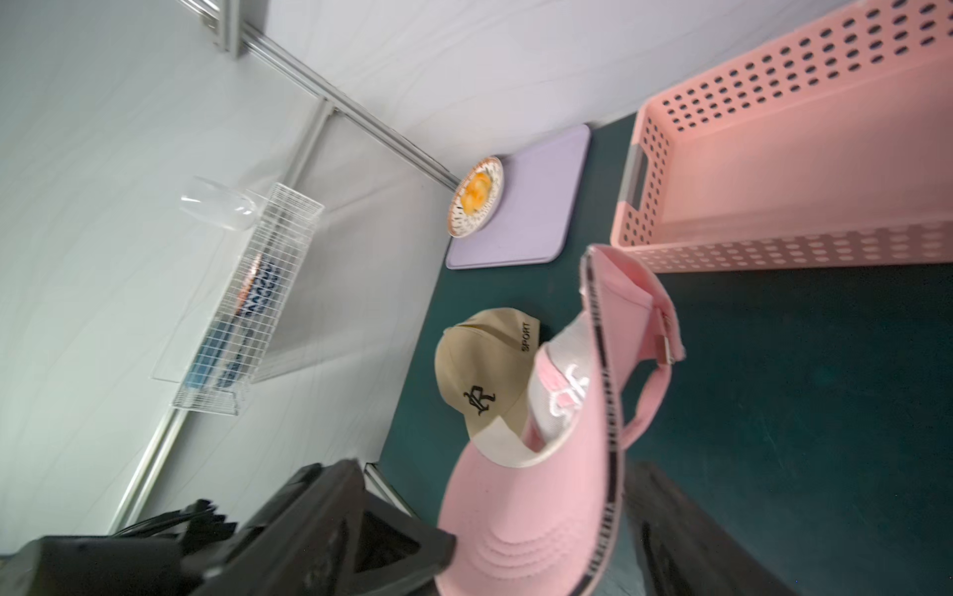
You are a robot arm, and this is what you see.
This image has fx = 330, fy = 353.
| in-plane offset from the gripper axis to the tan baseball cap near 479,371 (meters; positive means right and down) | [-0.013, 0.236] |
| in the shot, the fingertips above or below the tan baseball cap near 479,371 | below |
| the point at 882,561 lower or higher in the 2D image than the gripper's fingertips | lower |
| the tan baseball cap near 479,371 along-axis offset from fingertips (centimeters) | 33.4 |
